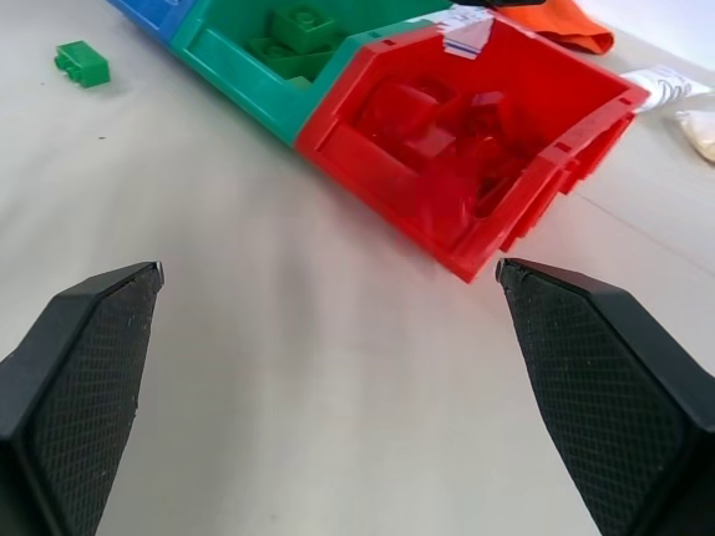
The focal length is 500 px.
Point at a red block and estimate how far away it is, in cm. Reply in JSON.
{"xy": [461, 148], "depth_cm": 28.4}
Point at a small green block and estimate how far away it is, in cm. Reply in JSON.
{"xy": [76, 59], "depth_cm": 31.3}
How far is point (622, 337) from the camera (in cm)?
6.6
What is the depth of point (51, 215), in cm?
25.5
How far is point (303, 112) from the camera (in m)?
0.281
